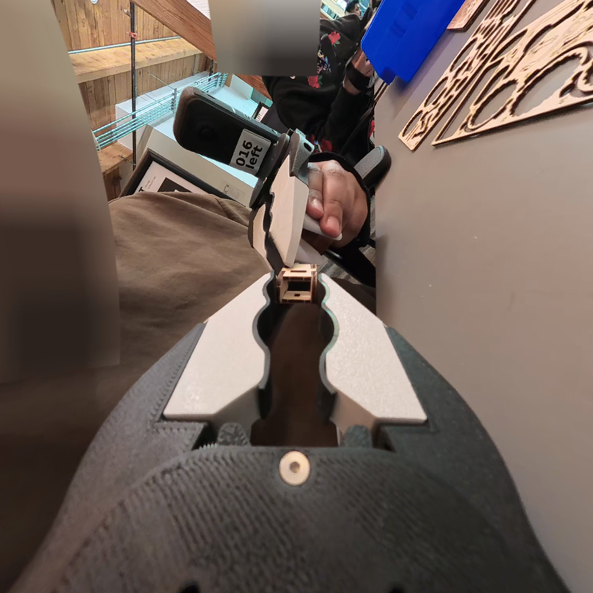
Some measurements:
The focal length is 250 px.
The spot at pixel x=540, y=467 sits 0.081 m from the camera.
With the spot at pixel x=150, y=184 set to zero depth, the spot at pixel x=116, y=123 sits at 2.583 m.
A string stretched from the spot at pixel x=400, y=161 to the spot at pixel x=116, y=123 would measure 4.452 m.
From the camera's viewpoint, the closer of the spot at pixel x=400, y=161 and the spot at pixel x=239, y=172 is the spot at pixel x=400, y=161.
The range from the camera to the spot at pixel x=14, y=563 is 0.126 m.
The vector from the spot at pixel x=14, y=563 to the spot at pixel x=239, y=172 has a length of 4.020 m.
The estimated depth of the spot at pixel x=237, y=320 from the camera is 0.095 m.
